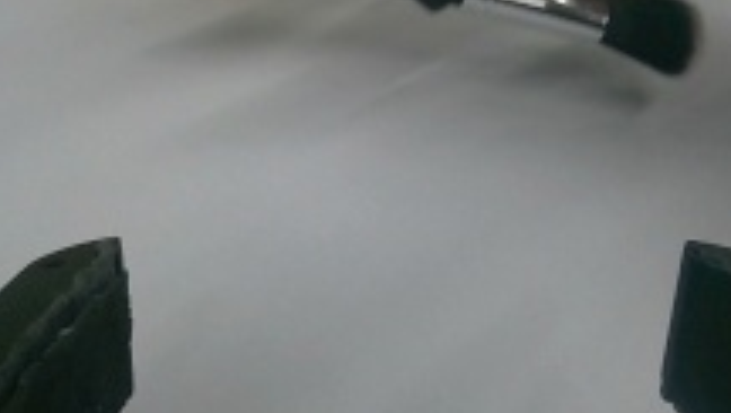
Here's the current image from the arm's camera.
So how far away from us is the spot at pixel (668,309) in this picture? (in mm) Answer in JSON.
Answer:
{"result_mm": 203}
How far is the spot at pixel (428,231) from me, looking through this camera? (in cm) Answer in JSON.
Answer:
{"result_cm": 21.0}
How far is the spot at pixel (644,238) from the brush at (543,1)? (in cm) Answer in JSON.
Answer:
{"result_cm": 8.0}
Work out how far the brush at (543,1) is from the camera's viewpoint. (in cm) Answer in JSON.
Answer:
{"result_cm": 23.6}
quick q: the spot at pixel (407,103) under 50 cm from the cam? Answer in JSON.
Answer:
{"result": true}
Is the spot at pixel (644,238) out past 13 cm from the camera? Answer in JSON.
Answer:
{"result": true}
